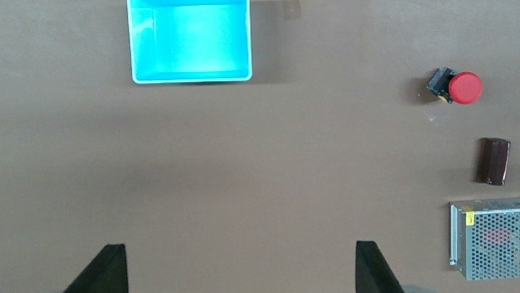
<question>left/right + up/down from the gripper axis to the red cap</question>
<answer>right 24.3 centimetres; up 5.9 centimetres</answer>
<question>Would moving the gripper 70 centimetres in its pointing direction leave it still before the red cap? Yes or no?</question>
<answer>no</answer>
